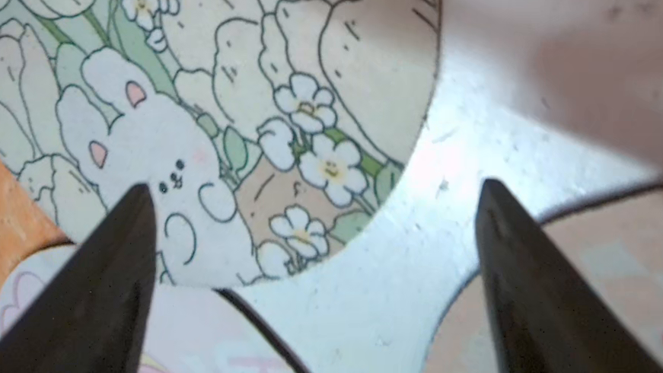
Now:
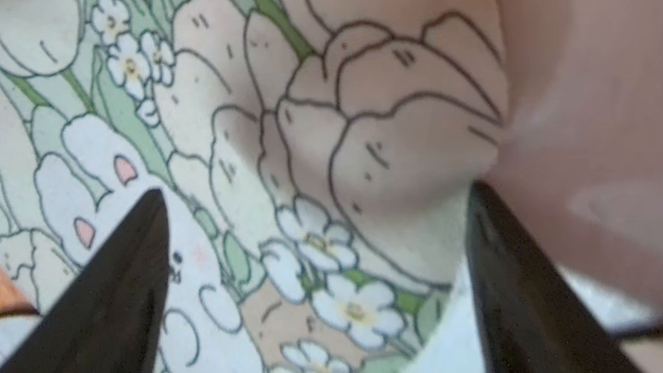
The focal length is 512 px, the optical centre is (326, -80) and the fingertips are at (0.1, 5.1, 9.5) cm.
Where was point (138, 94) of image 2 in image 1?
[148, 25]
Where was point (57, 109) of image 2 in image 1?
[78, 46]
